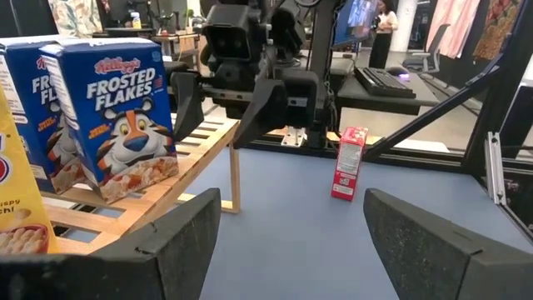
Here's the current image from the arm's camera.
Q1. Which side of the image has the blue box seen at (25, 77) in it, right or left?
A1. left

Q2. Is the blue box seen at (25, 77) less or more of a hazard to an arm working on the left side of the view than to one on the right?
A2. more

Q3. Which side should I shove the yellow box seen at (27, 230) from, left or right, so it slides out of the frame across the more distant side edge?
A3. left

